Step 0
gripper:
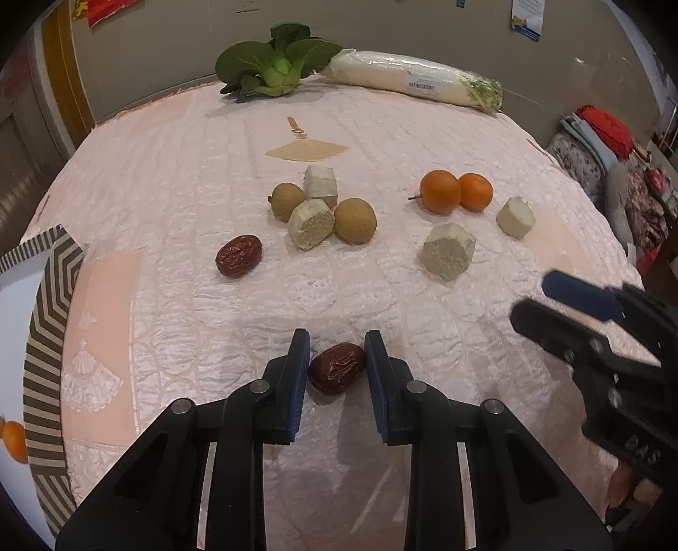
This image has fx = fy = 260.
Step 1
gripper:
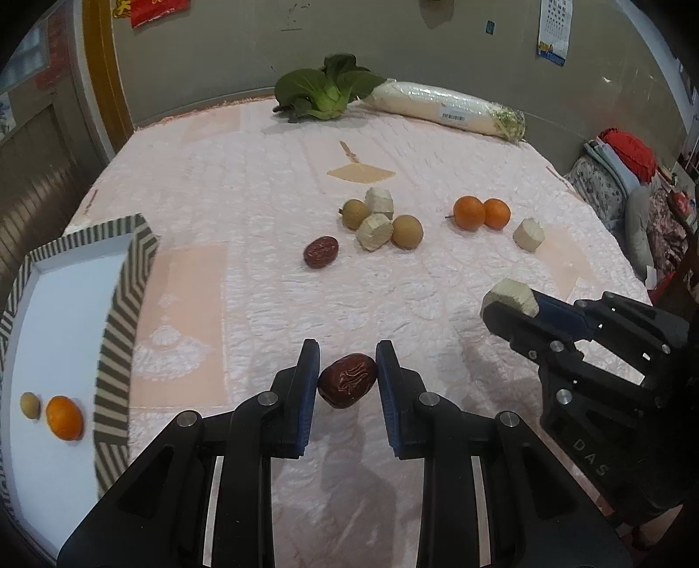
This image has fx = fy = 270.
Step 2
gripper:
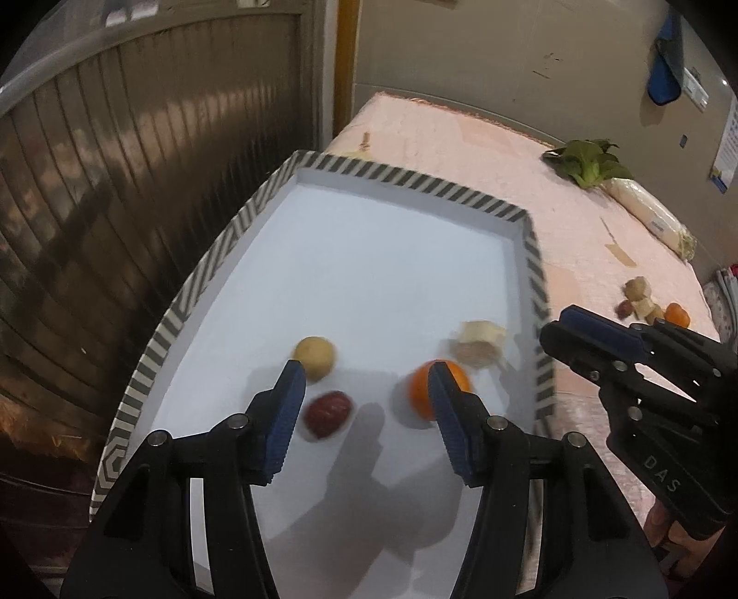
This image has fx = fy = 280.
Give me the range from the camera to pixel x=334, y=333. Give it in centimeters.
17.8

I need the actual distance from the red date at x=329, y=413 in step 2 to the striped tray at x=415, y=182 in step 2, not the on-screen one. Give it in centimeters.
20.0

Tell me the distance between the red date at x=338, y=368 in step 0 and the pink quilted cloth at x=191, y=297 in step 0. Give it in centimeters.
9.4

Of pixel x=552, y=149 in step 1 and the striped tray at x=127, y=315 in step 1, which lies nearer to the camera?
striped tray at x=127, y=315 in step 1

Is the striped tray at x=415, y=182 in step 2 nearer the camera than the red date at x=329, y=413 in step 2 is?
Nope.

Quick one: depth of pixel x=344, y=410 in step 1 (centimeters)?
14.5

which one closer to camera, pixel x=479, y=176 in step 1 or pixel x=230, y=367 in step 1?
pixel x=230, y=367 in step 1

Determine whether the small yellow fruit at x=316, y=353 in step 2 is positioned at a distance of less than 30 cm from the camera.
Yep.

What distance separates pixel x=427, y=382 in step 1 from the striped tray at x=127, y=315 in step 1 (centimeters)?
21.5

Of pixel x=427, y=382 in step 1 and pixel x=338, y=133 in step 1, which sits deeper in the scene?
pixel x=338, y=133 in step 1

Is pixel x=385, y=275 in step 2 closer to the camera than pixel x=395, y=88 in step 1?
Yep.

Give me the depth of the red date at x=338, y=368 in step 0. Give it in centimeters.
10.6

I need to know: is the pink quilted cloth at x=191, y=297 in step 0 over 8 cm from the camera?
Yep.

